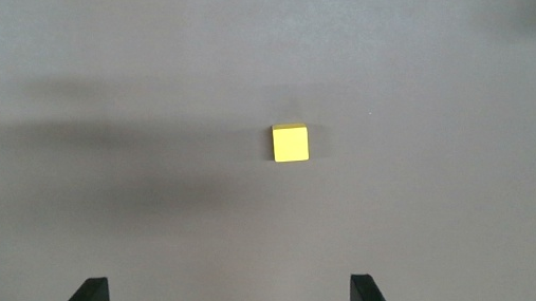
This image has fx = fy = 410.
Prompt: Distance of the yellow block from the lens? Measure in cm. Roughly is fine.
Response: Approx. 60 cm.

Prompt: gripper axis vs the yellow block: inside 5 cm?
Response: No.

